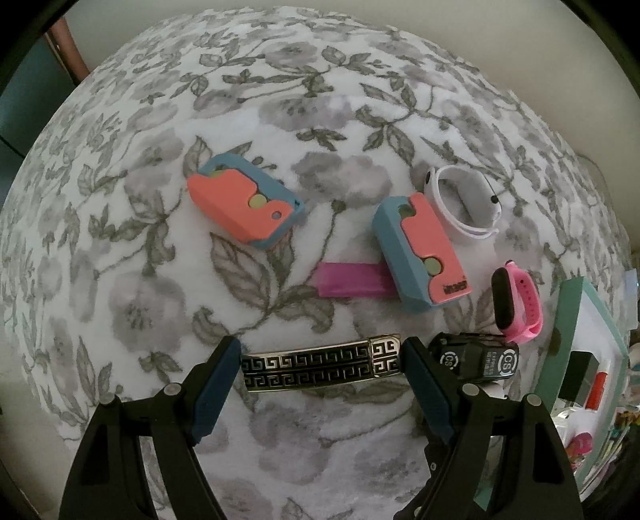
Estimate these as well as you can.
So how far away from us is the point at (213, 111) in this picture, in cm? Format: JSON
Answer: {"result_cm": 16.4}
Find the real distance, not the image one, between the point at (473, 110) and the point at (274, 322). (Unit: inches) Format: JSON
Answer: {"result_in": 11.2}
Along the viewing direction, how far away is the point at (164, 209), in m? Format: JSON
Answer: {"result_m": 0.146}
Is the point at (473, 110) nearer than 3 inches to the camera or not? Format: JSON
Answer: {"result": false}
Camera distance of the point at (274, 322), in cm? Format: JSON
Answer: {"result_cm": 13.7}
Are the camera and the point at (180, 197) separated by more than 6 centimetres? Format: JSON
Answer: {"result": true}
